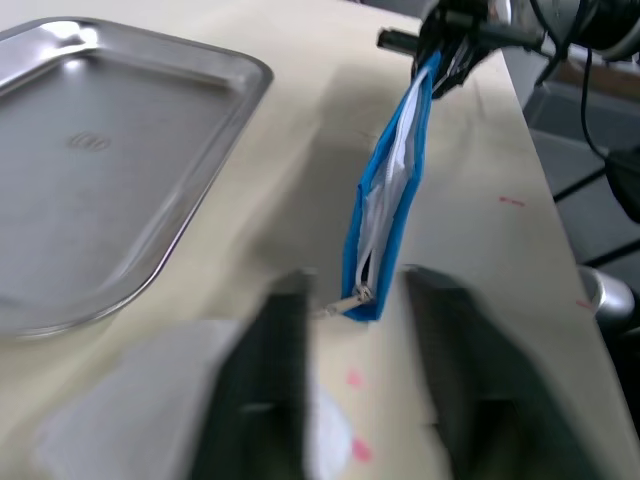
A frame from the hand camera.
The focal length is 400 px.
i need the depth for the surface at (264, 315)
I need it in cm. The depth is 7.4 cm.
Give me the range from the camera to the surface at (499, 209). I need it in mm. Close to 291 mm.
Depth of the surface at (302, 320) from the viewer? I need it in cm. Approximately 7.4 cm.
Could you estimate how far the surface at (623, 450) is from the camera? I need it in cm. 17.5 cm, roughly.
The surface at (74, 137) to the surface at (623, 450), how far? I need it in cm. Roughly 37.2 cm in a straight line.
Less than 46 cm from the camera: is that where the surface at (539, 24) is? yes
